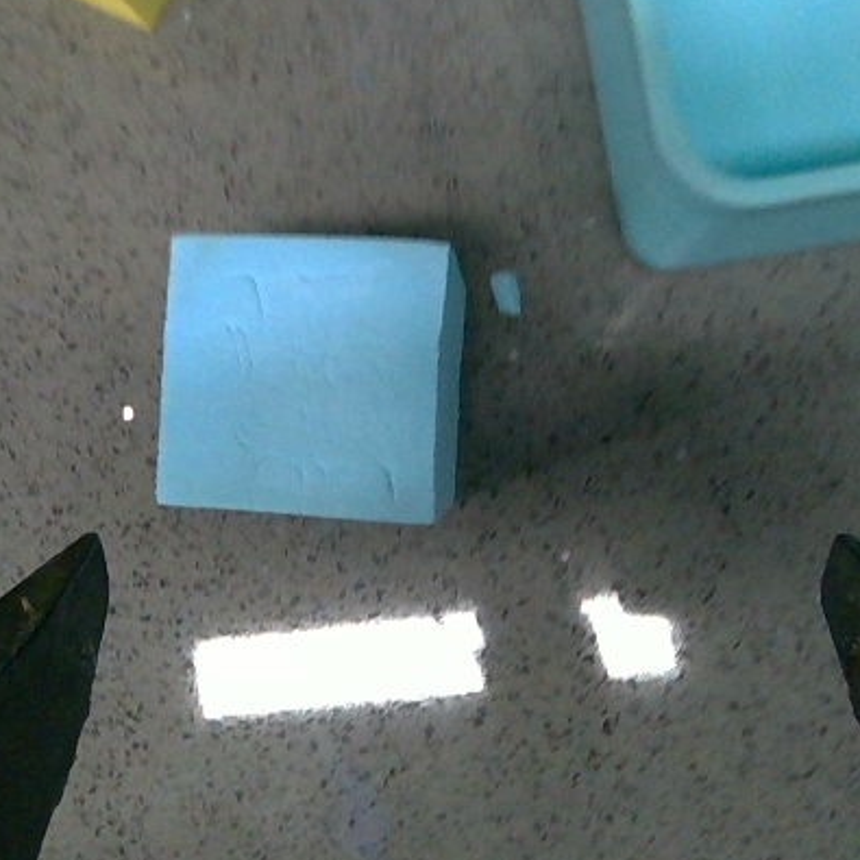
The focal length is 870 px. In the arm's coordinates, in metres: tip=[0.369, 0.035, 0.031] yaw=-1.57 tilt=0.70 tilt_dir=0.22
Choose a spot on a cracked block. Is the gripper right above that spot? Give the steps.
Cracked block: at (312, 347)
Spot straight below the gripper: (491, 527)
Offset right in the image ≈ -0.034 m
Offset up in the image ≈ 0.037 m
Image right, in the arm's axes = (cos(yaw), sin(yaw)) = (cos(-1.57), sin(-1.57)) = (0.001, -1.000)
Image up, in the arm's axes = (-sin(yaw), cos(yaw)) = (1.000, 0.001)
Move = offset right * image right + offset up * image up = -0.034 * (0.001, -1.000) + 0.037 * (1.000, 0.001) = (0.037, 0.034) m
Goal = tip + move = (0.369, 0.035) + (0.037, 0.034) = (0.406, 0.069) m
Distance to move = sqrt(0.037^2 + 0.034^2) = 0.050 m
Lined up (within 0.02 m)? 0.050 >= 0.02, so no
